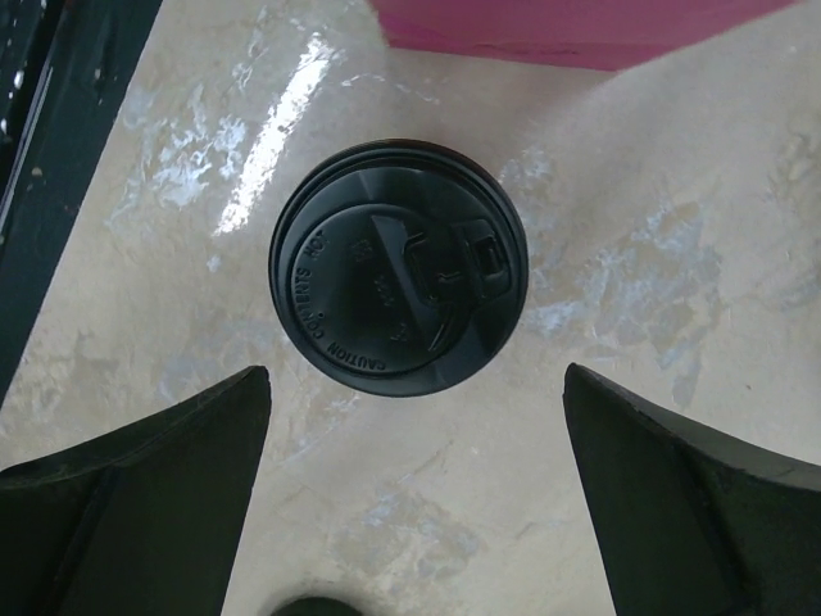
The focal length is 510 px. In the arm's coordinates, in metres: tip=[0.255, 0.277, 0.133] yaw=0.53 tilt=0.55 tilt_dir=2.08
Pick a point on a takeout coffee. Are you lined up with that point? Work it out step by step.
Takeout coffee: at (398, 286)
Going straight down, the gripper lands at: (415, 347)
Offset right in the image ≈ -0.005 m
Offset up in the image ≈ 0.021 m
Image right, in the arm's axes = (cos(yaw), sin(yaw)) = (cos(0.53), sin(0.53)) = (0.863, 0.506)
Image up, in the arm's axes = (-sin(yaw), cos(yaw)) = (-0.506, 0.863)
Move = offset right × image right + offset up × image up = -0.005 × (0.863, 0.506) + 0.021 × (-0.506, 0.863) = (-0.015, 0.016) m
Goal = tip + move = (0.255, 0.277) + (-0.015, 0.016) = (0.240, 0.293) m
Distance to move = √((-0.015)² + 0.016²) = 0.022 m
Lined up (within 0.02 m)? 0.022 ≥ 0.02, so no
